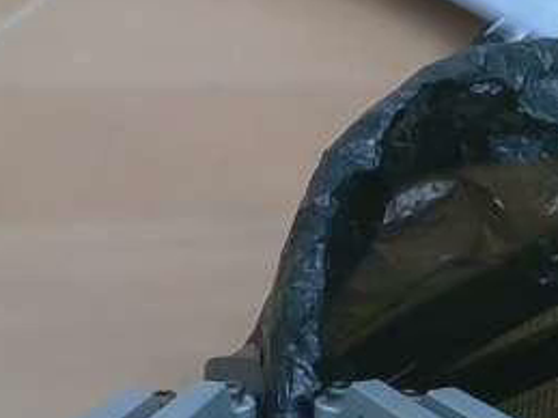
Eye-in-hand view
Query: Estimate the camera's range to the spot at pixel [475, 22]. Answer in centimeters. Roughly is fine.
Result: The depth is 81 cm.
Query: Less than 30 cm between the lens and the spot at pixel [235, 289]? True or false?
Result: false
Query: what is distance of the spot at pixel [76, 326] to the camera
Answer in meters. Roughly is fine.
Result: 0.49 m or so.
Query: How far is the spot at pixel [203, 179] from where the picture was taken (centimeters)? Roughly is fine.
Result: Estimated at 59 cm.
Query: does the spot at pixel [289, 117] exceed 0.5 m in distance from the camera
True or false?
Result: true
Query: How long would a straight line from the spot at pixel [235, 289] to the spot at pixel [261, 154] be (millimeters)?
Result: Close to 121 mm.
